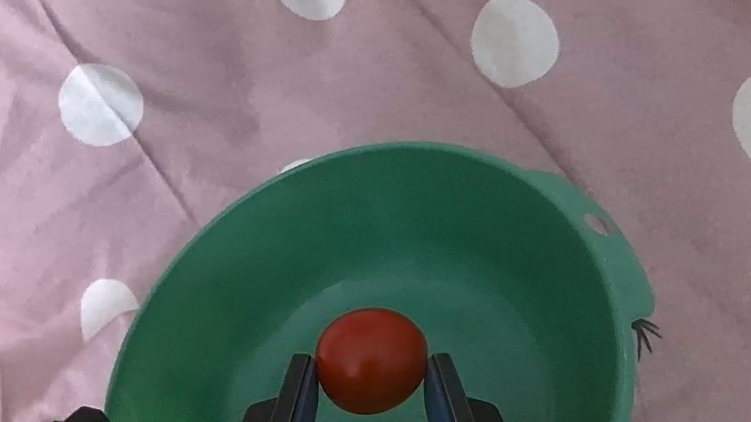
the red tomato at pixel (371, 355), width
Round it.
3 centimeters wide.
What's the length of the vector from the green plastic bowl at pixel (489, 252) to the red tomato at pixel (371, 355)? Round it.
Approximately 10 centimeters.
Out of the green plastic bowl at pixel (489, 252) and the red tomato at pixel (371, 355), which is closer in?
Should be the red tomato.
